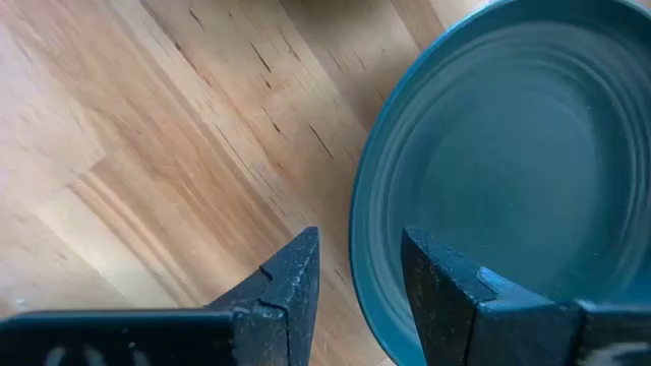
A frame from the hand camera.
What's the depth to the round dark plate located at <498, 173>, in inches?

Close to 7.0 inches.

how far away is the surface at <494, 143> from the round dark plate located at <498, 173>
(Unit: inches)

Looks like 0.7 inches.

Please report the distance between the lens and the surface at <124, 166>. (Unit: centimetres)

That's 14.0 centimetres.

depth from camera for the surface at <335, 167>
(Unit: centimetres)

16.1 centimetres or so.

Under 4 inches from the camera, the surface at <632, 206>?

no

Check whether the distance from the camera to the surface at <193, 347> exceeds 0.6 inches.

yes

